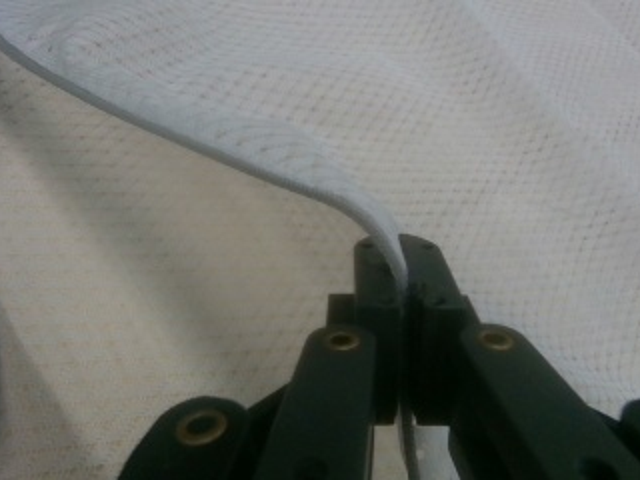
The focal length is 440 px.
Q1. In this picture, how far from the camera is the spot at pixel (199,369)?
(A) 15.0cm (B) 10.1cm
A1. (A) 15.0cm

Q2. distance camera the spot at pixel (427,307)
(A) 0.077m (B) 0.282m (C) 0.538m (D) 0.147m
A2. (A) 0.077m

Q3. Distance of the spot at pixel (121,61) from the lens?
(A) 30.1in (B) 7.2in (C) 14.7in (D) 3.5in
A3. (B) 7.2in

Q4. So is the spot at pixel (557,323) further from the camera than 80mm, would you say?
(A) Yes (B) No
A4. (A) Yes

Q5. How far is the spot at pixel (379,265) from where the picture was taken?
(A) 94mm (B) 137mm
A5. (A) 94mm

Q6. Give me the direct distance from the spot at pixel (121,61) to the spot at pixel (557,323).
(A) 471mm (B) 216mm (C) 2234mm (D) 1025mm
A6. (B) 216mm

